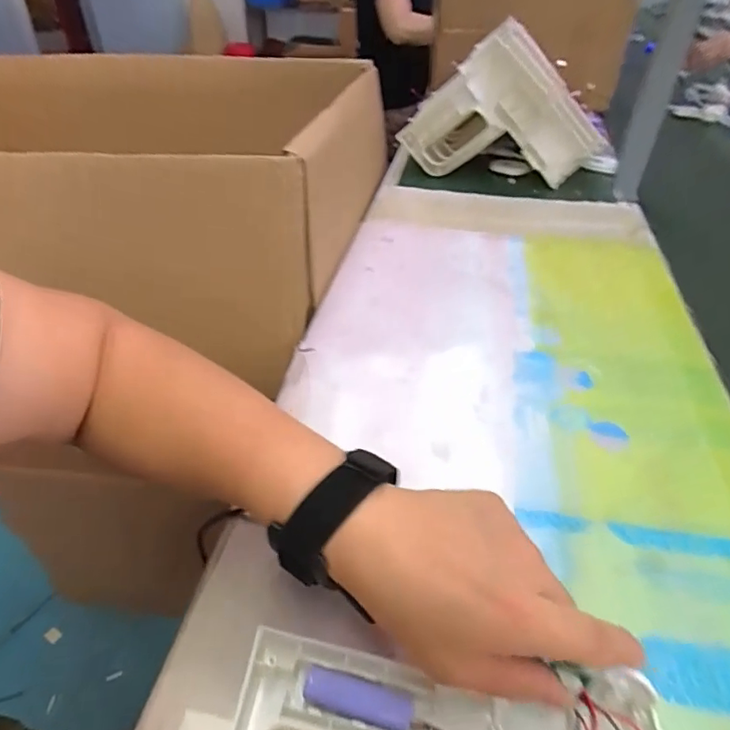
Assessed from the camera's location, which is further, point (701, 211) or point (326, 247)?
point (701, 211)

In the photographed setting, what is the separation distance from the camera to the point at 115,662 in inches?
38.70

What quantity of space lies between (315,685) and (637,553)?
0.669 ft

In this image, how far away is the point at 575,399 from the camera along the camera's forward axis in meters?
0.417

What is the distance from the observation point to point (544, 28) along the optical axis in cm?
111.9

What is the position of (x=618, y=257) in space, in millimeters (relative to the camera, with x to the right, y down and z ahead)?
(275, -117, 572)

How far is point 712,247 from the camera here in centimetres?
83.9

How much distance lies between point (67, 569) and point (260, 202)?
67.6 cm

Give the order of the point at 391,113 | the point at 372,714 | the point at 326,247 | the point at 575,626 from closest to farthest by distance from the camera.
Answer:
1. the point at 575,626
2. the point at 372,714
3. the point at 326,247
4. the point at 391,113

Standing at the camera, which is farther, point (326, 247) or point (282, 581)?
point (326, 247)

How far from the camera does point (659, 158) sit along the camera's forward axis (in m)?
1.064

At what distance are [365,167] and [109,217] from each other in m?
0.354

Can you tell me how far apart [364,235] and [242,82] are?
34.0 centimetres

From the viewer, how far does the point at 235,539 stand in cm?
32.5

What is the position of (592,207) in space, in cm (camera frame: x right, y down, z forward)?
(29.5, -20.4, 68.2)

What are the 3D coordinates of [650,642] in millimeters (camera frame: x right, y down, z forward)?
(150, 146, 280)

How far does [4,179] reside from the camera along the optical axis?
1.508 feet

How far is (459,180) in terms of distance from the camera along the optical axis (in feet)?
2.407

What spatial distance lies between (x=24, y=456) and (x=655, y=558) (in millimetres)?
741

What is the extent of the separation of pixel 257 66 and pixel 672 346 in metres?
0.632

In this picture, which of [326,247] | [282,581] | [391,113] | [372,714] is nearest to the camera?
[372,714]

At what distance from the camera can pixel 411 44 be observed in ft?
4.641

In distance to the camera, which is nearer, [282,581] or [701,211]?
[282,581]
